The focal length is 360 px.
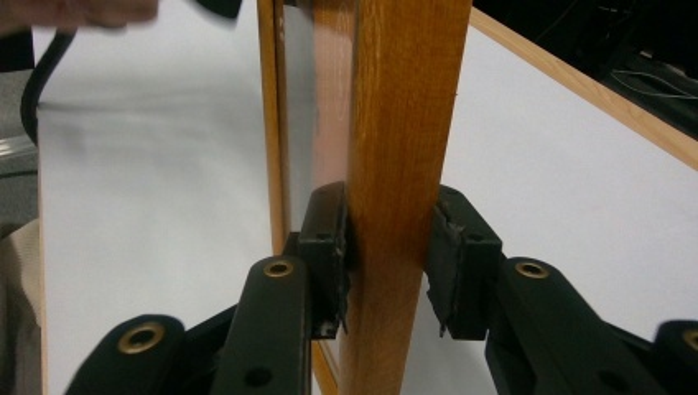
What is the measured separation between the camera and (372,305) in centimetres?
9.2

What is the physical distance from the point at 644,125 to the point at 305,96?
448 mm

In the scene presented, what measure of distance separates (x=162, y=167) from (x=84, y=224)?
67mm

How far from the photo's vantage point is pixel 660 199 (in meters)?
0.297

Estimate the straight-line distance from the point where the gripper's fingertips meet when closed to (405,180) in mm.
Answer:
35

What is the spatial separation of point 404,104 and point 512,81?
1.280 feet

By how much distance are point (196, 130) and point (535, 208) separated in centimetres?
29.0

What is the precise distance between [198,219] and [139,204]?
1.82 inches

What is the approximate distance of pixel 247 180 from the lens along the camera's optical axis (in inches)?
10.96

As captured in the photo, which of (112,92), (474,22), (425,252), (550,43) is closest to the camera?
(425,252)

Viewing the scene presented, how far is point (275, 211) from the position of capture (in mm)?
201

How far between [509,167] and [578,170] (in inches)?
2.49

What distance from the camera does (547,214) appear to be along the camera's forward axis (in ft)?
0.910

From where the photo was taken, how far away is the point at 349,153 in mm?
80

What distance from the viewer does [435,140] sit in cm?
7.7

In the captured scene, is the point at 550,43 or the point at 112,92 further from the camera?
the point at 550,43

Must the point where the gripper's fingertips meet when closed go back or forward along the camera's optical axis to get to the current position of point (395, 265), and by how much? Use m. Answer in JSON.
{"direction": "back", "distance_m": 0.023}

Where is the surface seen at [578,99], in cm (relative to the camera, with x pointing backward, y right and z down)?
(-38.9, 25.2, -10.7)

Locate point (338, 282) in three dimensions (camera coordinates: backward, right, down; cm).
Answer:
(-7.5, -0.2, 1.8)

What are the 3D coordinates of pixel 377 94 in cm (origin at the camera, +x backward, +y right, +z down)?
(-6.9, 0.6, -2.0)

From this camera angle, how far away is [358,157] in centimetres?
7.7

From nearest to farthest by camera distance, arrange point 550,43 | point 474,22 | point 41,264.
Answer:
point 41,264 → point 474,22 → point 550,43

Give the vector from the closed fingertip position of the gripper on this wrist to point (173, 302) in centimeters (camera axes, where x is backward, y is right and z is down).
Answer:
(-9.9, -11.2, 5.6)

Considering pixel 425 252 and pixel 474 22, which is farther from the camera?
pixel 474 22

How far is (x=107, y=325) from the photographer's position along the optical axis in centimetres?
20.0

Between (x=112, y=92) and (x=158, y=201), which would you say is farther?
(x=112, y=92)

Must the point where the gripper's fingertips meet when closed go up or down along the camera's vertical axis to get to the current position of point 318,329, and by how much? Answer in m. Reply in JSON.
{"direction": "down", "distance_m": 0.022}
